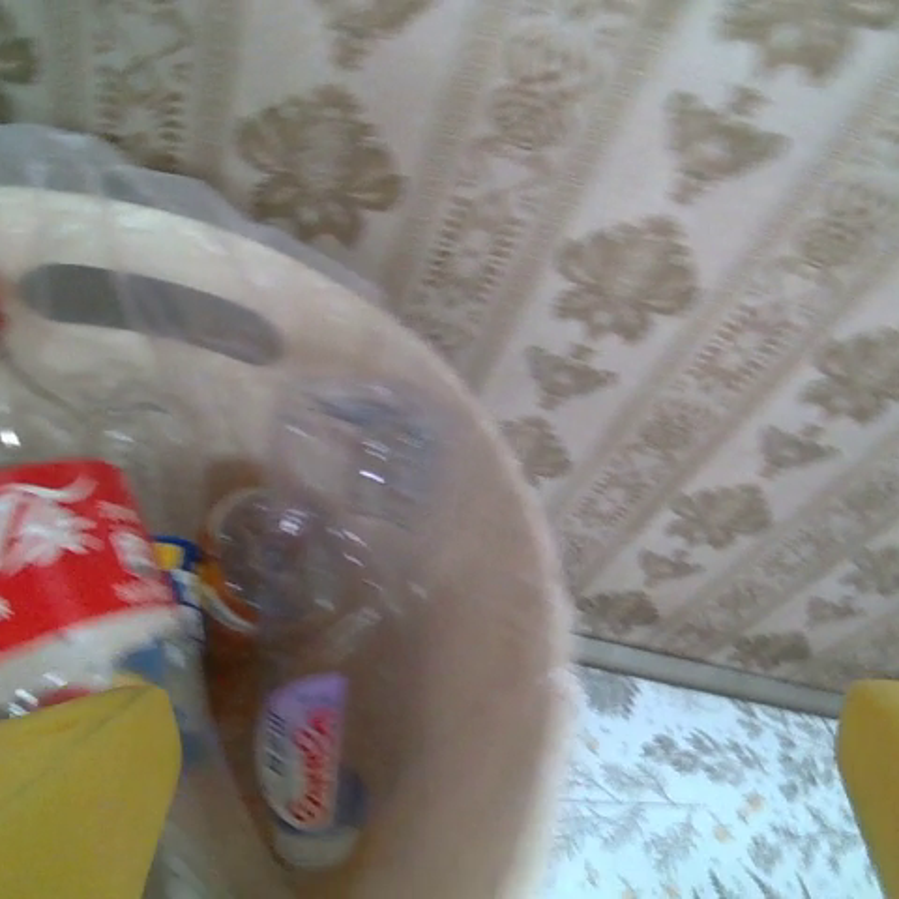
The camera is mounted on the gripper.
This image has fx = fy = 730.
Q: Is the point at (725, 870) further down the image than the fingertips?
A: yes
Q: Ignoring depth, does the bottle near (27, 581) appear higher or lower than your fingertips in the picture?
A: higher
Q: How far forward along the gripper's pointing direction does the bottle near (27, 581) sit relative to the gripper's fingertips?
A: approx. 75 millimetres
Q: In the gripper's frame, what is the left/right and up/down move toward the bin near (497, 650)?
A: 1 millimetre left and 75 millimetres down
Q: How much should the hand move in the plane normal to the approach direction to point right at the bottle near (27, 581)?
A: 116 millimetres left and 34 millimetres down
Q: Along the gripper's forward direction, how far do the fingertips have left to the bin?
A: approx. 99 millimetres
